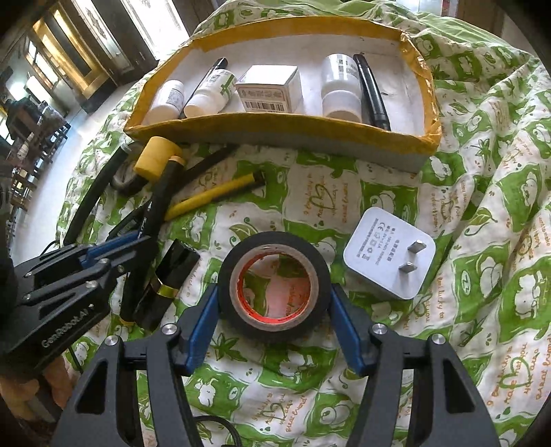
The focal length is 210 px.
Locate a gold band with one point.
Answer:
[167, 290]

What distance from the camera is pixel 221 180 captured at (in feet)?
0.51

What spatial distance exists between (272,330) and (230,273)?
3.7cm

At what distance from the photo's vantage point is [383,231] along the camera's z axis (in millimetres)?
107

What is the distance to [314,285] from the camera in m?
0.10

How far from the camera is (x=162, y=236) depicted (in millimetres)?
156

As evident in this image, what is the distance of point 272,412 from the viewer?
0.10 metres

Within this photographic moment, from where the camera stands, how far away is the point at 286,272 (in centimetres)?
12.8

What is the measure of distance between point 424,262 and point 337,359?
7.5 centimetres

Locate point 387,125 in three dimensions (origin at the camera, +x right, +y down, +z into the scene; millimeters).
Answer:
(83, -78, 126)

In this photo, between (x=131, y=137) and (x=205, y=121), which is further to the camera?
(x=131, y=137)

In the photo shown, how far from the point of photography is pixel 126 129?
0.17 meters

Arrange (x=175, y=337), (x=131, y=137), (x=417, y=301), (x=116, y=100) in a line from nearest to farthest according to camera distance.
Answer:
(x=175, y=337) → (x=417, y=301) → (x=131, y=137) → (x=116, y=100)

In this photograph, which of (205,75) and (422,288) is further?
(205,75)

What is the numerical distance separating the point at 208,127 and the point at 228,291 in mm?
119

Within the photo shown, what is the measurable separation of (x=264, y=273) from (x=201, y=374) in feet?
0.28

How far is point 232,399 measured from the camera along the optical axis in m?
0.10

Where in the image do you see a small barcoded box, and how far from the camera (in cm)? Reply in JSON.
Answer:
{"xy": [270, 89], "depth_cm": 13.6}

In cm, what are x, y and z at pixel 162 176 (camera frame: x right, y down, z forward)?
(-9.0, -4.4, 14.8)

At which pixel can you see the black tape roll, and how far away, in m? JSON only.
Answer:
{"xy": [276, 285], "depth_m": 0.127}
